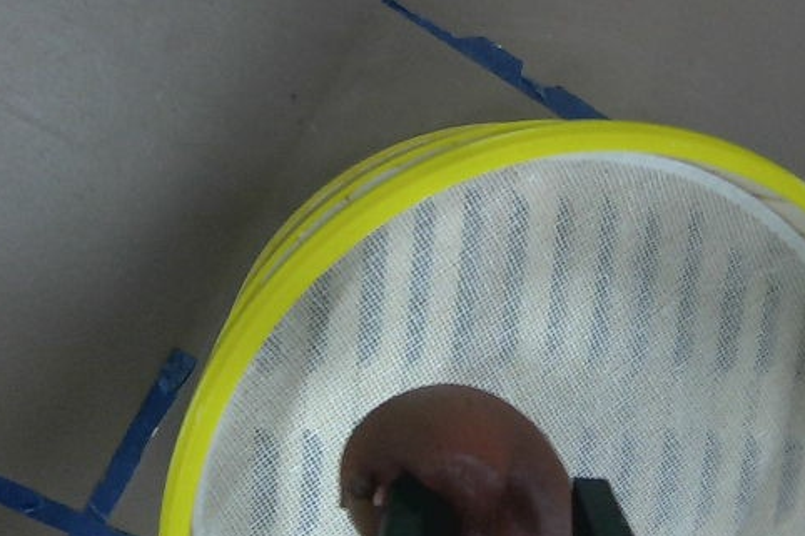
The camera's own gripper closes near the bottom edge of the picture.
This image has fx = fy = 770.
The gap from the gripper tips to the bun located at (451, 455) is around 0.02m.
